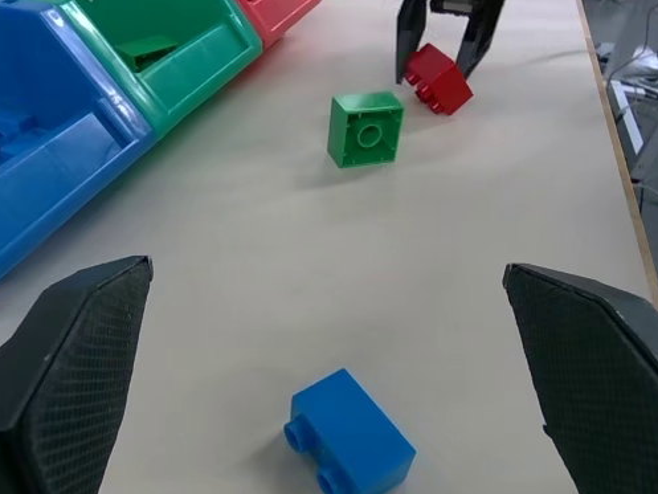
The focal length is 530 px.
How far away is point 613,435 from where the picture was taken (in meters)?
0.071

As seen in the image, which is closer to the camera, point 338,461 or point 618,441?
point 618,441

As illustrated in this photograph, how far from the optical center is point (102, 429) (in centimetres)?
7.4

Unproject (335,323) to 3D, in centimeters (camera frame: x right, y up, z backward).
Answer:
(0.2, -2.8, -19.0)

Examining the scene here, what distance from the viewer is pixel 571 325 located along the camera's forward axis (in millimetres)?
82

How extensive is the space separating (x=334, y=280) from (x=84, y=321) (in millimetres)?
144

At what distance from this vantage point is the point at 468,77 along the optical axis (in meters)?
0.353

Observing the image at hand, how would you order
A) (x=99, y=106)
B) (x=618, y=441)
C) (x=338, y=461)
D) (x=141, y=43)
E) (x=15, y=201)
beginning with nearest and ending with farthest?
(x=618, y=441), (x=338, y=461), (x=15, y=201), (x=99, y=106), (x=141, y=43)

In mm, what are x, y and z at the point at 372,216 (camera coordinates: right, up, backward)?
(19, 14, -242)

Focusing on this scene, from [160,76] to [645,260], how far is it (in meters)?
0.231

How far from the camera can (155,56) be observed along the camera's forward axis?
295 mm

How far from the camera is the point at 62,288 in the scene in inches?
2.97

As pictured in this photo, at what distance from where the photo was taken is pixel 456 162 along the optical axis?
284 millimetres

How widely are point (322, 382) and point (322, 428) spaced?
0.014 m

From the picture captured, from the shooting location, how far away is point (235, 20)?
0.956ft

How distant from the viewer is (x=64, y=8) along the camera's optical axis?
0.200 m

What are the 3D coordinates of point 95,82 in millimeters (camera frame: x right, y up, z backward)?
(-94, 66, -203)

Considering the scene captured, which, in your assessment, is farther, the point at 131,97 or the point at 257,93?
the point at 257,93

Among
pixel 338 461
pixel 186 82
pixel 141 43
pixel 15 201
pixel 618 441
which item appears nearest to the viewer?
pixel 618 441

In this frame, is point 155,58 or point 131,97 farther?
point 155,58

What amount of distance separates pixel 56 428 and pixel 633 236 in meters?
0.254

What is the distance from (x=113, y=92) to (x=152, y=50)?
3.78 inches

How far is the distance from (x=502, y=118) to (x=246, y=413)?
9.62 inches
